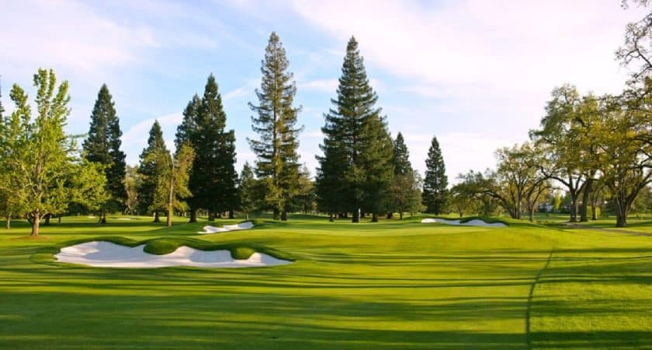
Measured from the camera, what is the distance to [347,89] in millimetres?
55406

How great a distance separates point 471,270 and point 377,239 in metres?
8.74

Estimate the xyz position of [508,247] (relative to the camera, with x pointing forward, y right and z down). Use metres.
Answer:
(21.48, 8.32, 3.32)

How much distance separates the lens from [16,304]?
8.77m

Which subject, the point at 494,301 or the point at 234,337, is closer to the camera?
the point at 234,337

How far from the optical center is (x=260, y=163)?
52531 millimetres

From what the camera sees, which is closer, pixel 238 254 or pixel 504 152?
pixel 238 254

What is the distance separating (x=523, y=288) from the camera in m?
10.9

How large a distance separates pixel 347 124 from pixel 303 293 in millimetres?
45527

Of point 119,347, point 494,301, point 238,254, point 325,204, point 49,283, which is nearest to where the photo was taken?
point 119,347

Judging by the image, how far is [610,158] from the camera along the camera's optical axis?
22344 millimetres

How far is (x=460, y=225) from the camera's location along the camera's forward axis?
35.0 m

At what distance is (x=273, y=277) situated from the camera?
12945mm

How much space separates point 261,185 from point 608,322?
45.9 meters

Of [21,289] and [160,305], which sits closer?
[160,305]

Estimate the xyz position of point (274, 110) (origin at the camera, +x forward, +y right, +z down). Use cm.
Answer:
(5303, -582, -722)

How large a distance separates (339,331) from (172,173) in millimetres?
44655

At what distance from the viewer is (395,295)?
10.1 meters

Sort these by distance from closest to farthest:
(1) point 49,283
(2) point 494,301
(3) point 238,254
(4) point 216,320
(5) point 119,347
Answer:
(5) point 119,347
(4) point 216,320
(2) point 494,301
(1) point 49,283
(3) point 238,254

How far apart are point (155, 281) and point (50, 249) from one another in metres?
8.11

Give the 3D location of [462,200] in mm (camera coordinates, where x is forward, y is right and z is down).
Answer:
(71562, 20736, 3840)

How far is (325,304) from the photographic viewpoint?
29.3ft

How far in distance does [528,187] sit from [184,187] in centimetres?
5448
